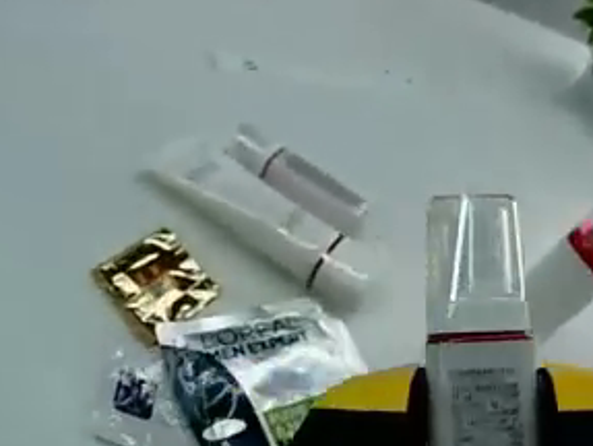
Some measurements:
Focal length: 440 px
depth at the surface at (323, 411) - 3.7 in
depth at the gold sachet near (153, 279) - 10.5 in
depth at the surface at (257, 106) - 16.4 in
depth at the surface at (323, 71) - 19.7 in
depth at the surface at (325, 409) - 3.7 in
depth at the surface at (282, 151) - 13.3 in
